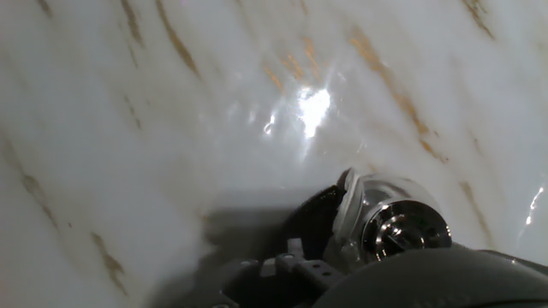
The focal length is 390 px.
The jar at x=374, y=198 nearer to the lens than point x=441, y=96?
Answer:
Yes
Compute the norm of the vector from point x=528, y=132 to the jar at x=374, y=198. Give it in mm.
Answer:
162 mm
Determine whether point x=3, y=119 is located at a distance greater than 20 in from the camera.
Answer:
No
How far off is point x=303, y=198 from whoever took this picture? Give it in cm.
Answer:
31.2 cm
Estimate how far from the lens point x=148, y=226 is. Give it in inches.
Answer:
12.1 in
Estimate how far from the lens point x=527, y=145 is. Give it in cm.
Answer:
31.6 cm
